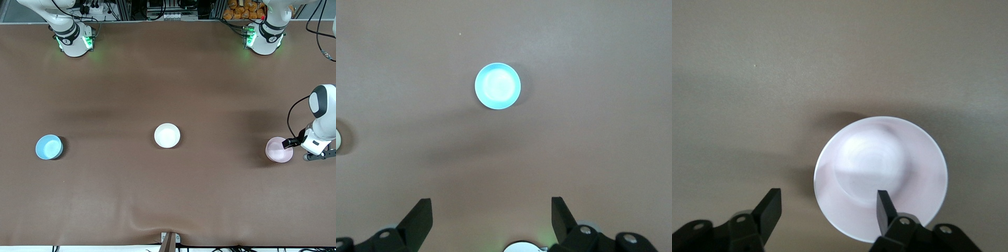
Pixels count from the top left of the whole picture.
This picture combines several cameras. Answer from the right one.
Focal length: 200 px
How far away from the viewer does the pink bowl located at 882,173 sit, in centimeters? 22.6
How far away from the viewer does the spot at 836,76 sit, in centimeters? 21.3
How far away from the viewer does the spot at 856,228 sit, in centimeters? 20.1
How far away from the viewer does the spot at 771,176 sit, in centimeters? 23.0
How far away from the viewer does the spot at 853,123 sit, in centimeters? 17.6
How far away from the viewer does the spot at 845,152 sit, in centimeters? 22.0
